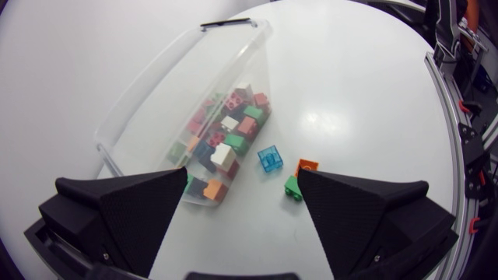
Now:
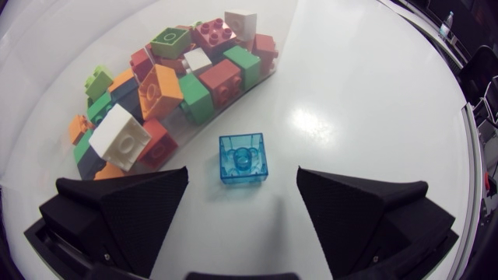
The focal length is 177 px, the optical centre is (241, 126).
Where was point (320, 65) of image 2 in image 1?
[295, 94]
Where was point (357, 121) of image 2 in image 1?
[324, 119]
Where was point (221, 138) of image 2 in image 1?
[258, 153]
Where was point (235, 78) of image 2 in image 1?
[254, 124]
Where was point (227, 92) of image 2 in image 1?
[253, 132]
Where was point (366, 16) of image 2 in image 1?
[322, 27]
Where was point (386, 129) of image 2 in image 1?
[344, 115]
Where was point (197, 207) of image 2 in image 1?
[258, 187]
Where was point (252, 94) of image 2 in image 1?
[264, 127]
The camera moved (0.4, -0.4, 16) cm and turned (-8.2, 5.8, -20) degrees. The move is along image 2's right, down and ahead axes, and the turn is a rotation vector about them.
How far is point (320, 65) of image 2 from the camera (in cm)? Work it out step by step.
Match in image 1: (295, 94)
Lens distortion: too large to triangulate
Depth ≈ 19.7 cm
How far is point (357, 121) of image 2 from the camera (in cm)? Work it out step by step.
Match in image 1: (324, 119)
Lens distortion: too large to triangulate
Depth ≈ 15.6 cm
